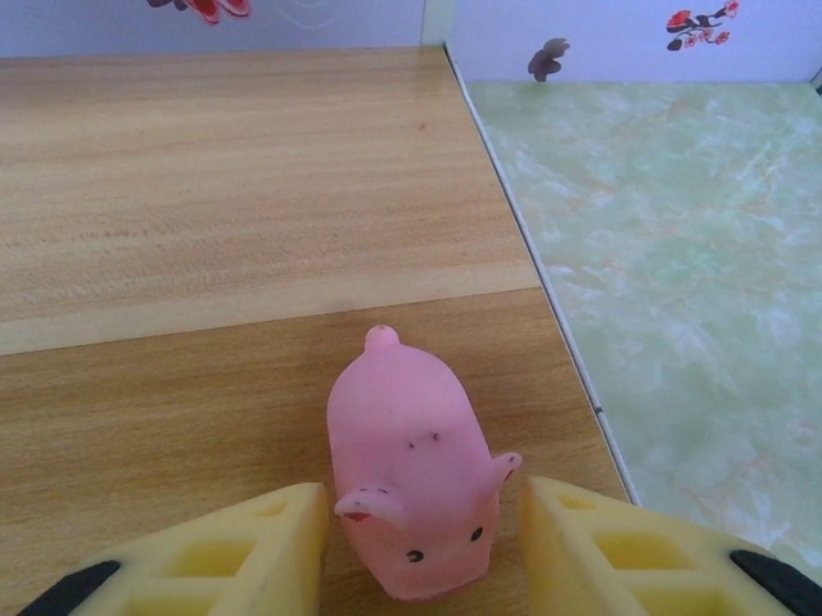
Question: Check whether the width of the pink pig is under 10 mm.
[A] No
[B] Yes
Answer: A

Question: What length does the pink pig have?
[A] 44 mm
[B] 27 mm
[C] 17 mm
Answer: A

